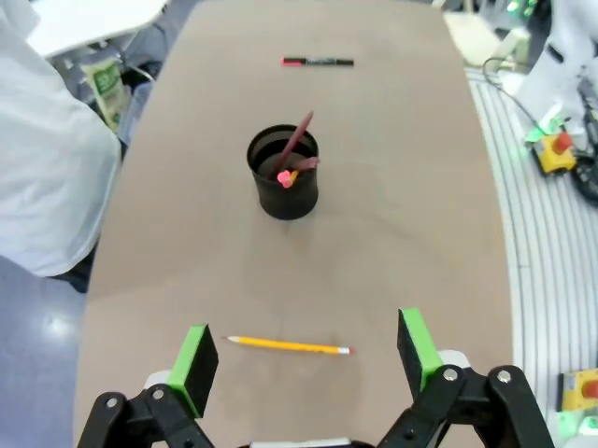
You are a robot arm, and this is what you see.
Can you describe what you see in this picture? A gripper with green-edged black fingers is over a brown table that has a pencil, a black cup holding a few items, and a black and red marker on it.
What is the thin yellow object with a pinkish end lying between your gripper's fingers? It is a pencil with an eraser on its end.
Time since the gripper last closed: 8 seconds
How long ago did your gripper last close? My gripper last closed 8 seconds ago.
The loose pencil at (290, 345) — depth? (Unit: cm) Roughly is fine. 39
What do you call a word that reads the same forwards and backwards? A palindrome
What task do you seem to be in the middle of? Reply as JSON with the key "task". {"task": "putting writing tools into a cup"}
